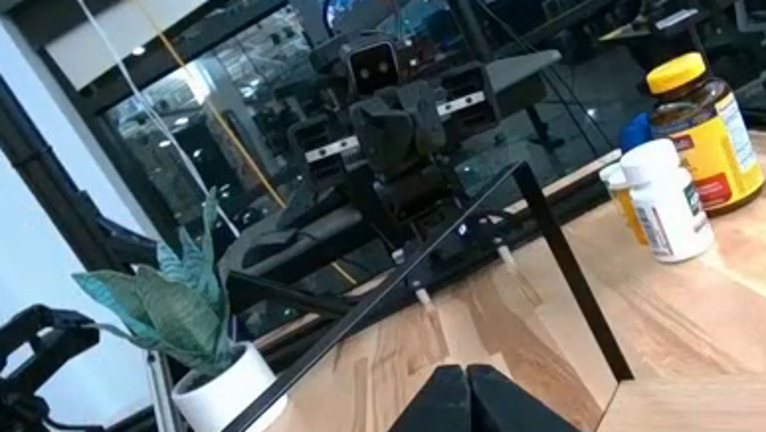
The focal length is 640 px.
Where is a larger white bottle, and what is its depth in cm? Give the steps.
Pixel: (670, 213)
Edges: (644, 146), (688, 258)
Apparent size = sqrt((688 - 644)^2 + (258 - 146)^2) = 120 px
True size ≈ 9.9 cm
Distance from the camera = focal length * true size / apparent size = 640 * 9.9 / 120 = 52.8 cm
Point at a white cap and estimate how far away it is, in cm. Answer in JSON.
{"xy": [652, 159], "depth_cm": 51.6}
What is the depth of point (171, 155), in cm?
360.3
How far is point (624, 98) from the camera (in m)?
3.415
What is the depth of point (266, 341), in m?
0.859
